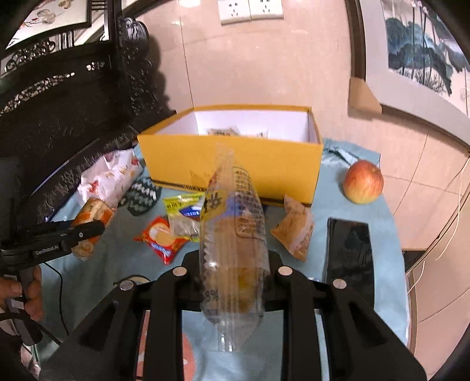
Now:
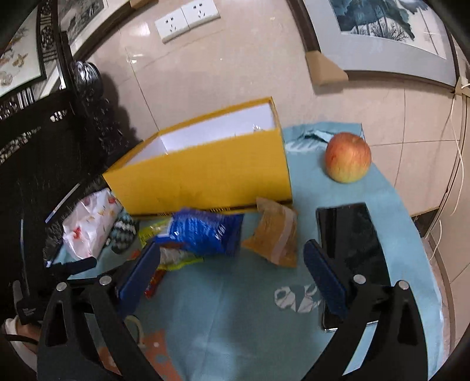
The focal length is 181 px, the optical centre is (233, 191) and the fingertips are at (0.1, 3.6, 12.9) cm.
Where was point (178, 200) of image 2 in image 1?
[207, 178]
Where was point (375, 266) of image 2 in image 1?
[365, 277]
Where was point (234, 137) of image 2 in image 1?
[279, 139]
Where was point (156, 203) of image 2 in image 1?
[183, 175]
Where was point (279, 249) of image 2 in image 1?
[296, 243]
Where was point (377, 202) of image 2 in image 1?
[377, 227]
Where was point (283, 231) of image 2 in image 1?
[303, 229]
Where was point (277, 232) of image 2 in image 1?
[298, 229]
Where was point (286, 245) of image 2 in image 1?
[302, 241]
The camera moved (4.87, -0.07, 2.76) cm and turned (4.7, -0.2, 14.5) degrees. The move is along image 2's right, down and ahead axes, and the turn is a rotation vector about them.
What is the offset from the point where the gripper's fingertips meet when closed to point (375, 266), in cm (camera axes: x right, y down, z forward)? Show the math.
In image 1: (365, 277)
Lens distortion: too large to triangulate
Depth by eye ≈ 12.8 cm
Right of the camera ≈ 14.4 cm
Down from the camera ≈ 7.6 cm
From the fingertips = (right, down, depth) - fingertips = (14.4, 7.6, 12.8) - (0.1, 3.6, 12.9) = (14.3, 4.0, -0.1) cm
Would the fingertips close on that exact spot? no
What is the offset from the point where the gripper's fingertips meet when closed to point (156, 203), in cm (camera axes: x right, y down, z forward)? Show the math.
In image 1: (183, 175)
Lens distortion: too large to triangulate
Depth by eye ≈ 29.1 cm
Right of the camera ≈ -13.2 cm
Down from the camera ≈ 2.1 cm
From the fingertips = (right, down, depth) - fingertips = (-13.2, 2.1, 29.1) - (0.1, 3.6, 12.9) = (-13.3, -1.5, 16.2) cm
Would the fingertips close on that exact spot? no
